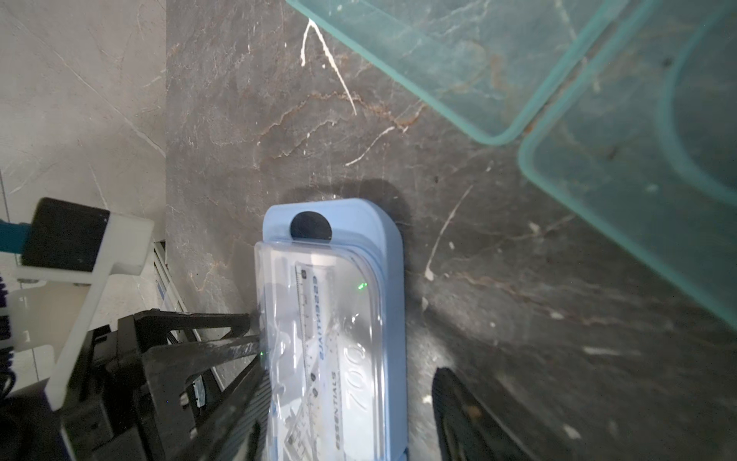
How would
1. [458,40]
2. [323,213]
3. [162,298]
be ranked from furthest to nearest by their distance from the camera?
[162,298] > [323,213] > [458,40]

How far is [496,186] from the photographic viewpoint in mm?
86

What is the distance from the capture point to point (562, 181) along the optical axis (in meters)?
0.074

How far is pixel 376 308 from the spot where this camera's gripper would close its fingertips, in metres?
0.024

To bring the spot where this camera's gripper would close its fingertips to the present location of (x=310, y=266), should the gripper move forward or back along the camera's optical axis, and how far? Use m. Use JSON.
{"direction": "forward", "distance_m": 0.027}

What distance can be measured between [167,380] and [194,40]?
30.7 cm

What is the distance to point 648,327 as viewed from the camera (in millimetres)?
65

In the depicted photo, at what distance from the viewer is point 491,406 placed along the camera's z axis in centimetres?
9.3

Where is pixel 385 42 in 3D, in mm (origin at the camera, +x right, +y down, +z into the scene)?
(13, -76, 111)

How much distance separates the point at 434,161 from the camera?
0.329 ft

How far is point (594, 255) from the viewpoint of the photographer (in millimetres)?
71

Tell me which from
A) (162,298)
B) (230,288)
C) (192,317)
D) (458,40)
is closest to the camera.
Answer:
(458,40)

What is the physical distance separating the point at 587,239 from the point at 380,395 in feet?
0.283

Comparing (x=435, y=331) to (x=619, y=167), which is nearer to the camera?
(x=619, y=167)

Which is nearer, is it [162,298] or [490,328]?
[490,328]

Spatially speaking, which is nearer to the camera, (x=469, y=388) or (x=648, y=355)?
(x=648, y=355)

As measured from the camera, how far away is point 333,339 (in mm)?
118

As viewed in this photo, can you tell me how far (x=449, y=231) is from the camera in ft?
0.324

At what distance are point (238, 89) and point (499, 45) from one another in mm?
200

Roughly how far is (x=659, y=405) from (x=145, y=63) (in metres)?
0.608

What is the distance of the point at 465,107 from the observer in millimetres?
91

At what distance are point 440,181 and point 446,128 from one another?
0.018 metres

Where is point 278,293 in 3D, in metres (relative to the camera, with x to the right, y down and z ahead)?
(-0.041, 0.031, 0.138)

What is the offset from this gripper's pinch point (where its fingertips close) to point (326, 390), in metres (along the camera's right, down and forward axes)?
(-0.014, 0.021, 0.029)

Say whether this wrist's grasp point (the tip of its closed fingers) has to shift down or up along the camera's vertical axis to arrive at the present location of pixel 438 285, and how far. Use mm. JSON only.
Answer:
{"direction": "up", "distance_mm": 30}

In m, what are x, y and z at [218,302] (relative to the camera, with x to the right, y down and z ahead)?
(-0.150, 0.073, 0.284)
